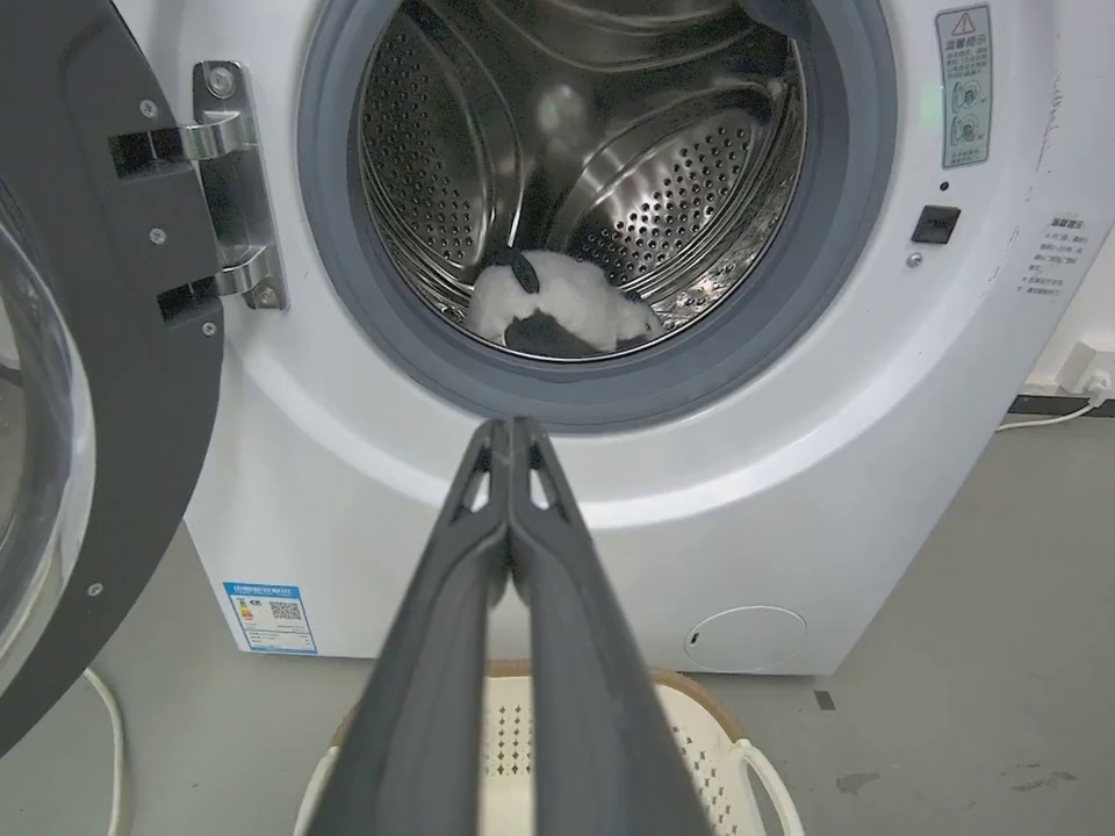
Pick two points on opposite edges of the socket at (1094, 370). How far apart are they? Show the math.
Physical size ≈ 11.1 cm
Edge pixels: (1080, 393), (1114, 338)
Apparent size = √((1114 - 1080)² + (393 - 338)²) = 65 px
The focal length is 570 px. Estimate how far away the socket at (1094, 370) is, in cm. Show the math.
Depth = focal length × physical size / apparent size = 570 × 11.1 / 65 = 97.3 cm
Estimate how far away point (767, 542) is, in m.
0.46
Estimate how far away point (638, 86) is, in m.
0.62
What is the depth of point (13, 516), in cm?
25.5
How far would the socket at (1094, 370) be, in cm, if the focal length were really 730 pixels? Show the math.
Depth = focal length × physical size / apparent size = 730 × 11.1 / 65 = 124.7 cm
